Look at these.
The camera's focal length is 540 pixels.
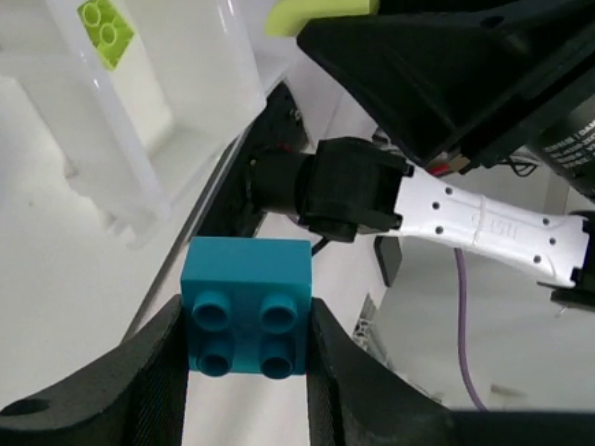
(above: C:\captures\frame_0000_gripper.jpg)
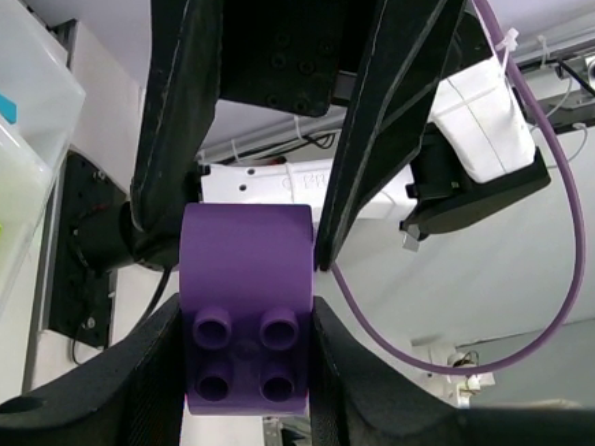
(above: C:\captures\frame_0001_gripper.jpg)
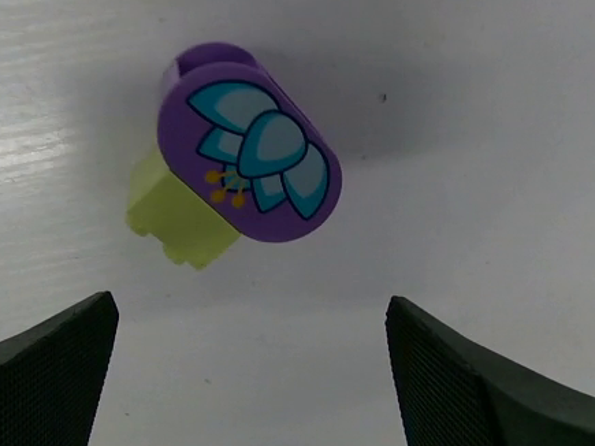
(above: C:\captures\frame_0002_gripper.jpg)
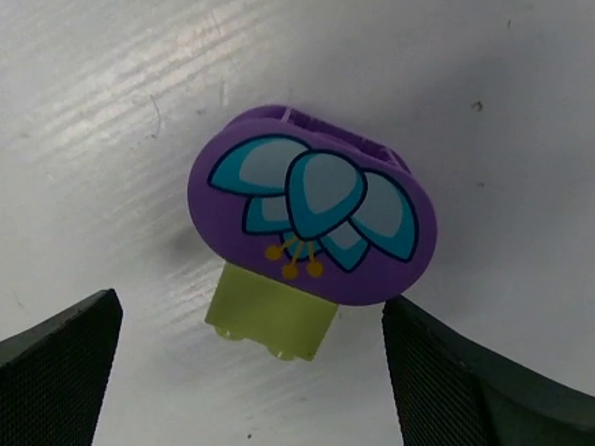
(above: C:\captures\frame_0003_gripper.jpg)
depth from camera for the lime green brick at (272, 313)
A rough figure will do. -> 143 mm
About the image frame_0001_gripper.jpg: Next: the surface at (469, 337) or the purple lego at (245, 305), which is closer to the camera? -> The purple lego at (245, 305)
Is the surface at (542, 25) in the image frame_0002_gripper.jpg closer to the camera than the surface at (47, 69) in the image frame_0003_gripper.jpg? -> No
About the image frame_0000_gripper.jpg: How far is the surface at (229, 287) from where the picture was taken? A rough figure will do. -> 122 mm
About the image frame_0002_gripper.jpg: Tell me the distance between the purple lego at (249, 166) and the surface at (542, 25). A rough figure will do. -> 116 mm
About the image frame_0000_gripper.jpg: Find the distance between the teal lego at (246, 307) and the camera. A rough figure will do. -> 124 mm
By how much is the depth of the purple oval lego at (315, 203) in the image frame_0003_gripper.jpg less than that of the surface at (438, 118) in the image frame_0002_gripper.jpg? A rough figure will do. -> 68 mm
